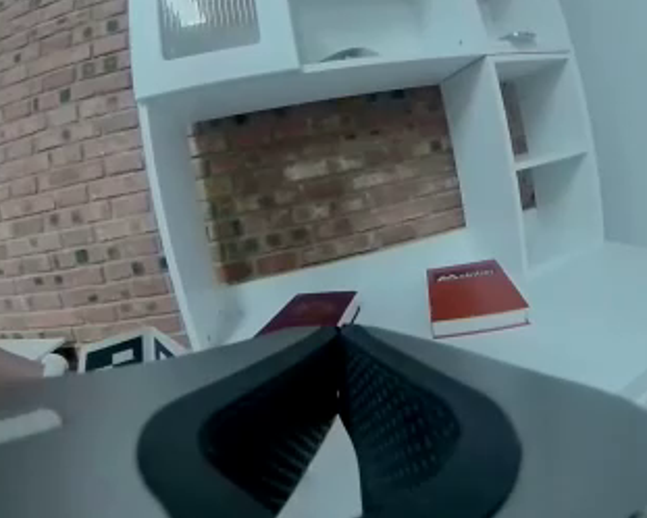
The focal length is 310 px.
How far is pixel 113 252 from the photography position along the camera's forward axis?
2.718 feet

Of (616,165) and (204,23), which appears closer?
(204,23)

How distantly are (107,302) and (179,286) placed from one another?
1.627 ft

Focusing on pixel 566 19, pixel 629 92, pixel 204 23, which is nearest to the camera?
pixel 204 23

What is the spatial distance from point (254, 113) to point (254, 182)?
187 millimetres

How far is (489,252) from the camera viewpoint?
2.484ft

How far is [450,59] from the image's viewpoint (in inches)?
20.76

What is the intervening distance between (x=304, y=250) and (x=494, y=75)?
25.54 inches

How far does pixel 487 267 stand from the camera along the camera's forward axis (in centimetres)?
66.8

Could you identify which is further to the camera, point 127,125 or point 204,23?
point 127,125

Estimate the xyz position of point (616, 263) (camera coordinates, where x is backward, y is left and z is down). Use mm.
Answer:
(-553, -643, 50)

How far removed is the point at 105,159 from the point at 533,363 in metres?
1.058

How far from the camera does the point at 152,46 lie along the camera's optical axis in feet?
1.414

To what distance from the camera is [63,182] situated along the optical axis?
761 millimetres

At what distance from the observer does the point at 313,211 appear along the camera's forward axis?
0.861 meters

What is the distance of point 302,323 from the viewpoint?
62.2 centimetres

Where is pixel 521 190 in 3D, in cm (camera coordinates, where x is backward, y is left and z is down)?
(-90.6, -64.8, -19.7)

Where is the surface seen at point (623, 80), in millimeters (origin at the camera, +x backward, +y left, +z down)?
(-608, -912, -475)

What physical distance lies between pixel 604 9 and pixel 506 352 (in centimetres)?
103.8

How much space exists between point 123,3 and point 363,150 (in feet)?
2.797

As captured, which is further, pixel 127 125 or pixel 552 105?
pixel 127 125

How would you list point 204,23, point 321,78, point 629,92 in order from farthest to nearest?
point 629,92 > point 321,78 > point 204,23

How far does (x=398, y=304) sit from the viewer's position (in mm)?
699
